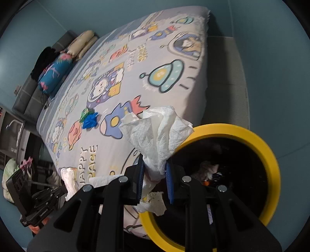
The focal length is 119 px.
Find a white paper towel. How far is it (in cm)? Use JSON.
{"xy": [157, 133], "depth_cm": 10.1}
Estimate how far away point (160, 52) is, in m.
0.463
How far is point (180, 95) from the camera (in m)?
0.338
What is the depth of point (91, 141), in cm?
41.8
